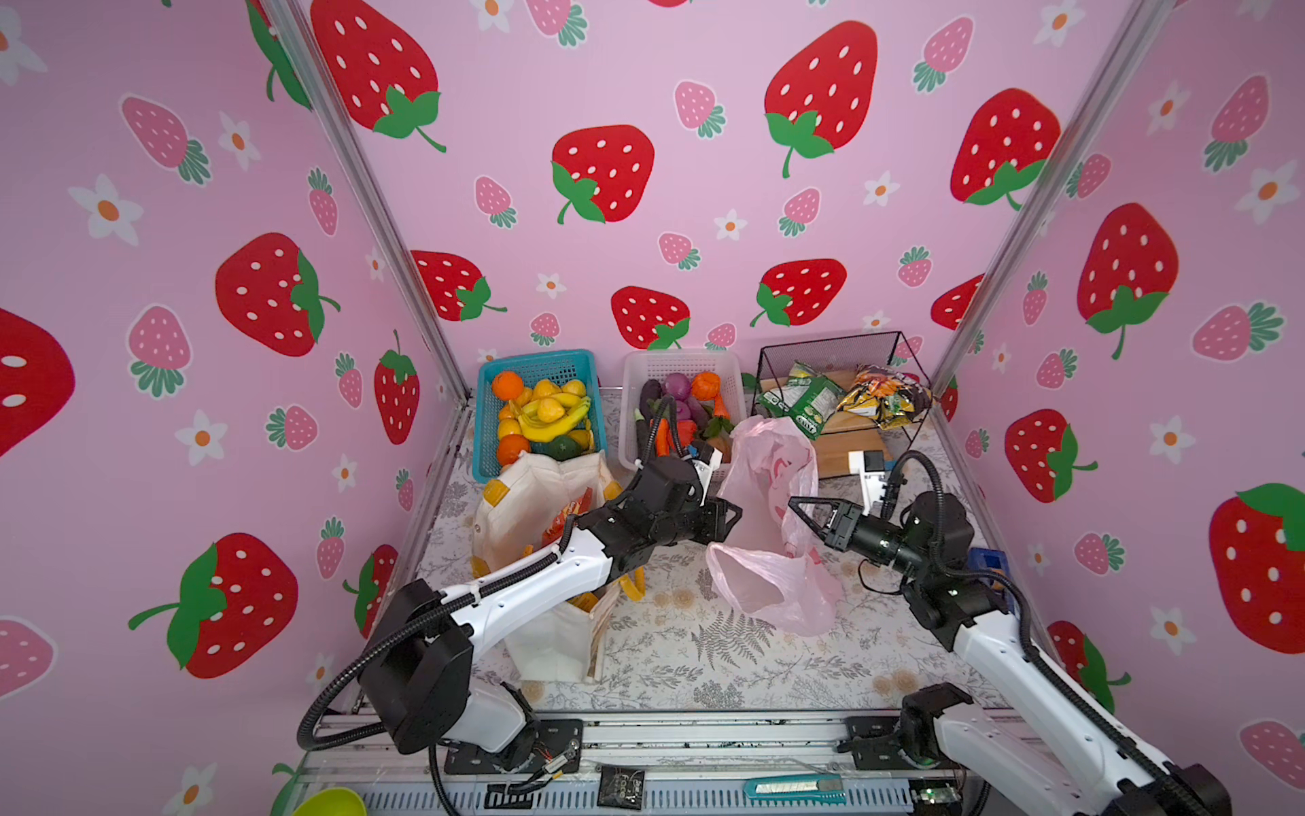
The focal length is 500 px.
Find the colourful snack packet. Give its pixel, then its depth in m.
(891, 398), 0.923 m
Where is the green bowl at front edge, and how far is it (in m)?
(332, 797), 0.673 m
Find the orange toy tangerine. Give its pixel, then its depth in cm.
(508, 385), 114.8 cm
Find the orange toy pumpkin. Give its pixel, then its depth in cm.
(706, 385), 116.7 cm
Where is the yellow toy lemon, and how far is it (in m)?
(550, 411), 1.085 m
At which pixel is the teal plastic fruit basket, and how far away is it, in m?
(563, 366), 1.207 m
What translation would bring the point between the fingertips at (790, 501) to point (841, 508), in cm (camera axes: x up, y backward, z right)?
-0.4, 5.3, 5.8
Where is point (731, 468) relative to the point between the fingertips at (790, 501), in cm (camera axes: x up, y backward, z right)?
4.8, -2.7, -8.5
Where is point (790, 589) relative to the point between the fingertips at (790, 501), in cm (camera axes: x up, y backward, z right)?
-9.9, 10.2, -2.5
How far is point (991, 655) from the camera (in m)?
0.517
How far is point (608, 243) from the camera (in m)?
0.970
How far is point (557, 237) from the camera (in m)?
0.967
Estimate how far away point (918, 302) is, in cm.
109.5
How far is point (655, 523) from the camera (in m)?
0.616
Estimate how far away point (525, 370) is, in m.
1.190
